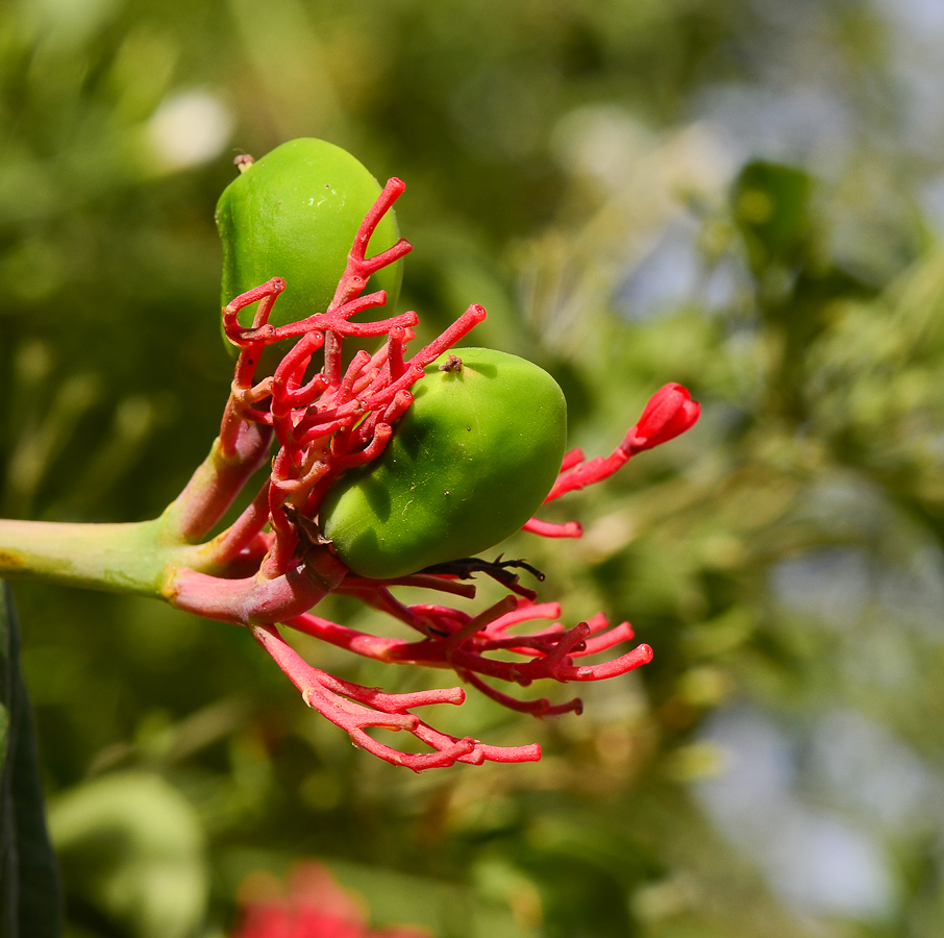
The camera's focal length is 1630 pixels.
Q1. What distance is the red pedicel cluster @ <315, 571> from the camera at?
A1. Depth: 0.145 m.

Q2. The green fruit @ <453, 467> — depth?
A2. The depth is 0.140 m.

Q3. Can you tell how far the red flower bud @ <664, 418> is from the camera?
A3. Depth: 0.152 m.

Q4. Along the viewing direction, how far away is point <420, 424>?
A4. It's 0.141 m away.

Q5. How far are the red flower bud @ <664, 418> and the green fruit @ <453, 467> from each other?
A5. Looks like 0.023 m.

